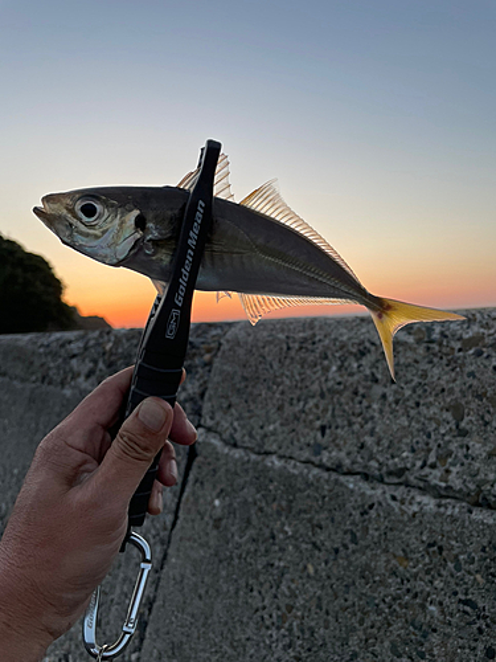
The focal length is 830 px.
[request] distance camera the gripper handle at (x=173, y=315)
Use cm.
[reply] 37.1 cm.
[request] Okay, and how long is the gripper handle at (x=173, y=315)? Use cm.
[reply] 17.5 cm.
